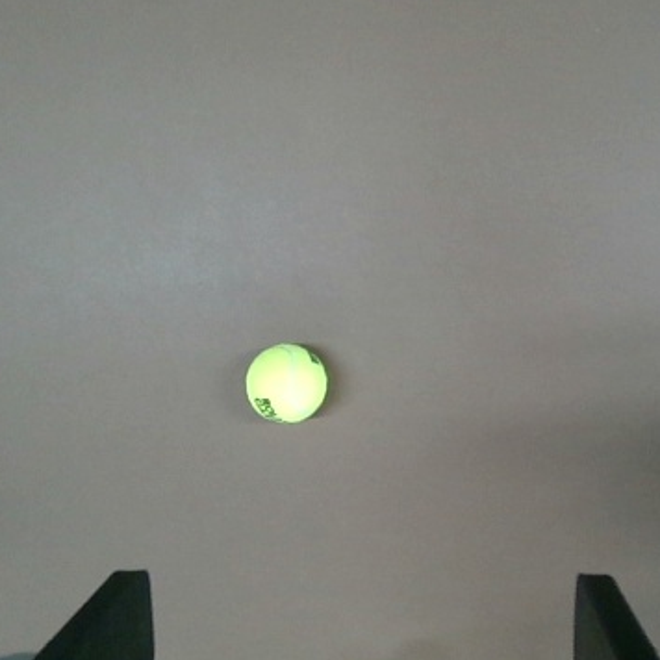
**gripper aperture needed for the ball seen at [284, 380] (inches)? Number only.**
2.6

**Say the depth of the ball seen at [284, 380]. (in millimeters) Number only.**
595

